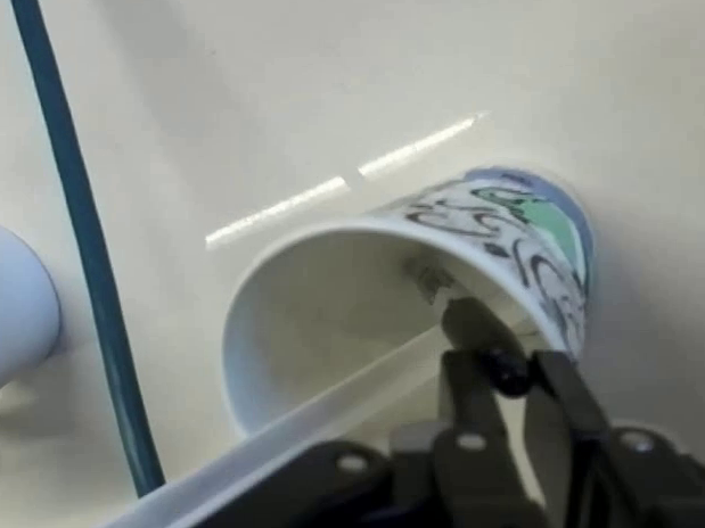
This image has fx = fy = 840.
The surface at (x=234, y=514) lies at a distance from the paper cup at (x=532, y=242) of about 11.2 centimeters.
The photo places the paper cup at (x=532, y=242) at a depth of 19.5 centimeters.
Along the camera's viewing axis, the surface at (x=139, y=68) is 32.3 centimeters out.
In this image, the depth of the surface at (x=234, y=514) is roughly 10.6 centimeters.
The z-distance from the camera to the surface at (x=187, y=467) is 39.0 centimeters.
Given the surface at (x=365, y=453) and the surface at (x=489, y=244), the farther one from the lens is the surface at (x=489, y=244).
